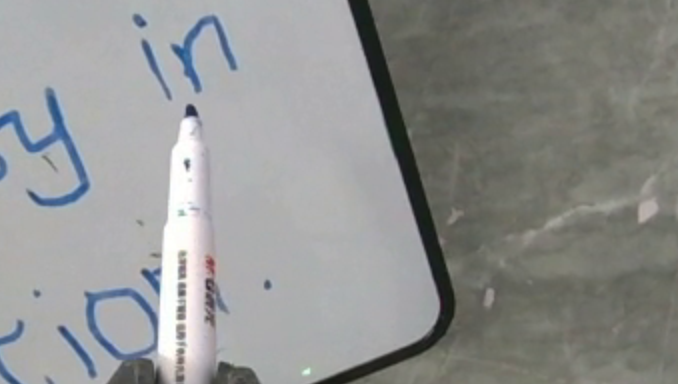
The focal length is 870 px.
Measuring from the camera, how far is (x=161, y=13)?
257 millimetres

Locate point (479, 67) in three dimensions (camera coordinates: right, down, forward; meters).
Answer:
(0.062, -0.057, 0.418)

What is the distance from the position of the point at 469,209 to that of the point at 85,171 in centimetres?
17.9

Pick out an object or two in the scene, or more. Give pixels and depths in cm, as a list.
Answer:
- white marker pen (185,271): 15.1 cm

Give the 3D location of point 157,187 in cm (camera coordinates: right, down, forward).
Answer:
(-5.9, -0.2, 27.8)

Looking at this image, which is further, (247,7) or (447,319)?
(447,319)

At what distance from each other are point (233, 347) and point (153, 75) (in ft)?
0.340

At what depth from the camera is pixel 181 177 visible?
168 millimetres

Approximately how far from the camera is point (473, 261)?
1.232 feet

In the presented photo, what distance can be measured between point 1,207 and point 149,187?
48 mm

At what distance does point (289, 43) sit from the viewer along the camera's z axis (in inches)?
10.66

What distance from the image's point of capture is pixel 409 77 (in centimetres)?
41.9

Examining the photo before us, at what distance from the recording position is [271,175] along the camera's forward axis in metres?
0.286

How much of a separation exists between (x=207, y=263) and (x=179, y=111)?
124mm

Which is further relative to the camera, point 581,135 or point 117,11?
point 581,135

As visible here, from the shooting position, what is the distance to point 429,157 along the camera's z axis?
15.72 inches

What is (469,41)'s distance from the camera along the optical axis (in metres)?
0.424
